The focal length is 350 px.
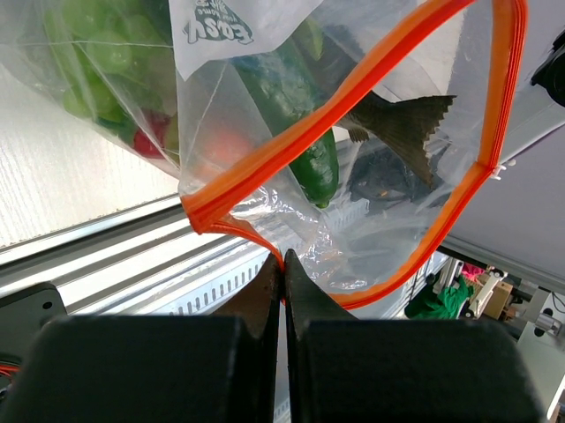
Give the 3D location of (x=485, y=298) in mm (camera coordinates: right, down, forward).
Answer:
(821, 346, 1407)

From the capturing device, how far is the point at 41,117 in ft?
0.721

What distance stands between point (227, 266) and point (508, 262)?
0.691 metres

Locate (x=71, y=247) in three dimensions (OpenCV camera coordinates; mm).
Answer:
(-167, 26, 267)

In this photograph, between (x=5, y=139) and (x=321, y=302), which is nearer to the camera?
(x=321, y=302)

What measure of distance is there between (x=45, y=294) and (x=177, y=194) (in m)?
0.129

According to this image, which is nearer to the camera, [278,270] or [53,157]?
[278,270]

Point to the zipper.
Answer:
[353, 84]

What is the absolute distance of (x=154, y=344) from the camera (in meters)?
0.033

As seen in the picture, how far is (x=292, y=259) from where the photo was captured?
133 millimetres

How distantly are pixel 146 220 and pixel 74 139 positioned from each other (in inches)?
3.63

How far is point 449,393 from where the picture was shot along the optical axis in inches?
1.19

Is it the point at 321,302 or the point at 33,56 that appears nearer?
the point at 321,302

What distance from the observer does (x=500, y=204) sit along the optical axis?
76.4cm

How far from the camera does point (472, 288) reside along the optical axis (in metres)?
1.421

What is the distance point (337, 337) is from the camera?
0.111 ft

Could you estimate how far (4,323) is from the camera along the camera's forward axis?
24.7cm
